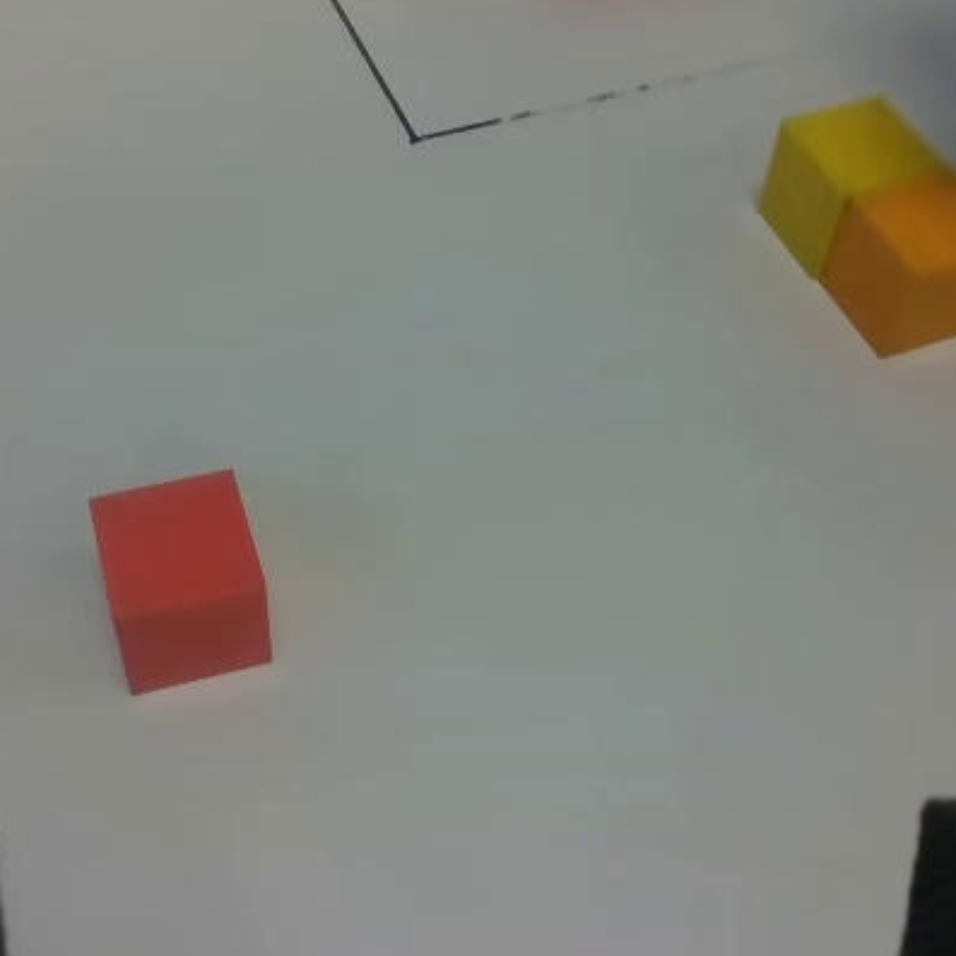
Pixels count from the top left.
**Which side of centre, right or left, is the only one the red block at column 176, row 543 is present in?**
left

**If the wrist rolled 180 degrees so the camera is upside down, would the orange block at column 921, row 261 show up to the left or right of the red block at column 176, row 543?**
left

